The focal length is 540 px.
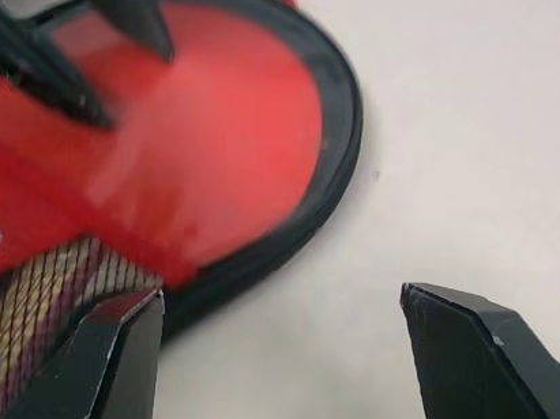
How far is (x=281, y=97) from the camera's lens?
0.255 metres

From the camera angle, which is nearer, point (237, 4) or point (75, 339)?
point (75, 339)

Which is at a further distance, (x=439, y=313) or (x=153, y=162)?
(x=153, y=162)

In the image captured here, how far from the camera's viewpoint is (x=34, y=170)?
0.204 meters

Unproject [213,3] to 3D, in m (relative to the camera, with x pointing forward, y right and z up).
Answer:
(0.280, -0.035, 0.105)

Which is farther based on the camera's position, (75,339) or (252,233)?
(252,233)

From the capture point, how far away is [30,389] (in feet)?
0.203

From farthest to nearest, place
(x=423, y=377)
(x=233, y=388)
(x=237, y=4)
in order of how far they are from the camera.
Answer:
(x=237, y=4), (x=233, y=388), (x=423, y=377)

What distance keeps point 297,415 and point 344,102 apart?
144 millimetres

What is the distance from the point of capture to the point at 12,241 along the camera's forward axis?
0.186 m

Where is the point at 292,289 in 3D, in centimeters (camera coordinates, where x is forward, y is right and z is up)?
(21.2, 0.4, -3.2)

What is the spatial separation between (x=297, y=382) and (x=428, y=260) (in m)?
0.078

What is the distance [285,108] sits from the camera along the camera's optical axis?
25.1 cm

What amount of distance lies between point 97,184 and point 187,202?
1.48 inches

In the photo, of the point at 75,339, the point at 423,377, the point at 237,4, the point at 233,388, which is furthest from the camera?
the point at 237,4

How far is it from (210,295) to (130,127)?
0.282 ft

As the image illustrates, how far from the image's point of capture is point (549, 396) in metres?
0.066

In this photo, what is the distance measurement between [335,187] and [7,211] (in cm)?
13.2

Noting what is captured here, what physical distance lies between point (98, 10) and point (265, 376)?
0.580 feet

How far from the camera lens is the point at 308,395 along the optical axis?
189 mm

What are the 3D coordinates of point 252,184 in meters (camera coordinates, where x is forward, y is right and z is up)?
(0.227, -0.012, 0.010)

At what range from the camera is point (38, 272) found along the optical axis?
18.2 centimetres

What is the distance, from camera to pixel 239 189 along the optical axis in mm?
224
